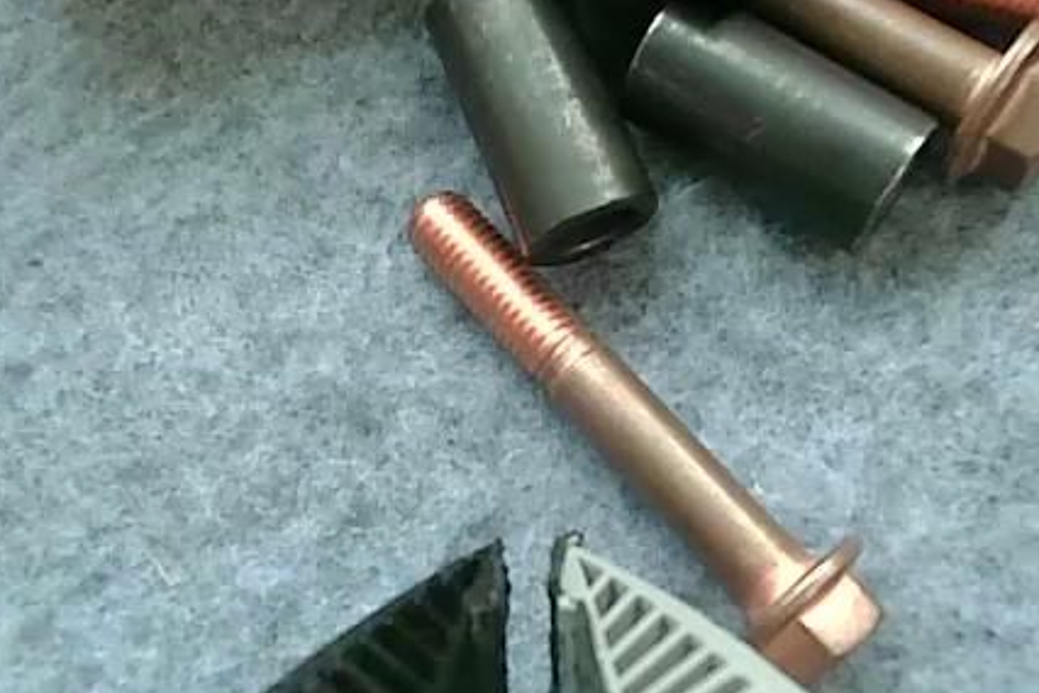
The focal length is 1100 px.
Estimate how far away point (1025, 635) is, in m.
0.128
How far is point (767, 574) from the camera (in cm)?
12.1
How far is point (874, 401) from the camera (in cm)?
13.4
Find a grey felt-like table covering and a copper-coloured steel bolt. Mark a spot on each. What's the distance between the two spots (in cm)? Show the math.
Grey felt-like table covering: pixel (145, 408), depth ≈ 14.9 cm
Copper-coloured steel bolt: pixel (806, 603), depth ≈ 11.8 cm
Offset in the image plane ≈ 8.5 cm
Depth offset = 14.9 - 11.8 = 3.1 cm
Total distance = √(offset in the image plane² + depth offset²) = √(8.5² + 3.1²) = 9.0 cm
